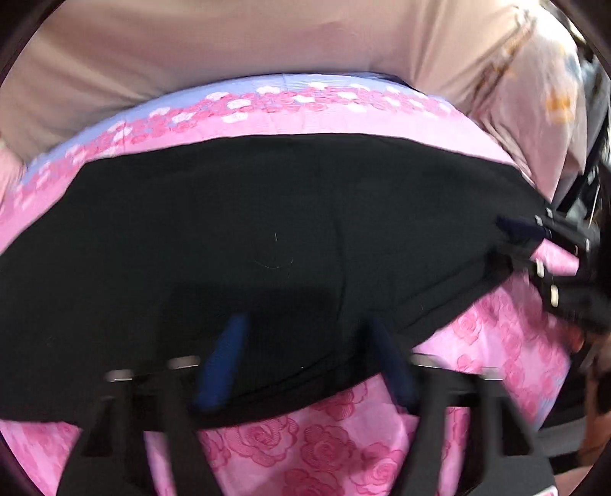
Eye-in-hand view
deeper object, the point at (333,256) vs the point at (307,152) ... the point at (307,152)
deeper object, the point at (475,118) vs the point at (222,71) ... the point at (475,118)
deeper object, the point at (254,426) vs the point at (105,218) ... the point at (105,218)
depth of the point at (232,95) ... 312 mm
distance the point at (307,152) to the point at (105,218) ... 180 mm
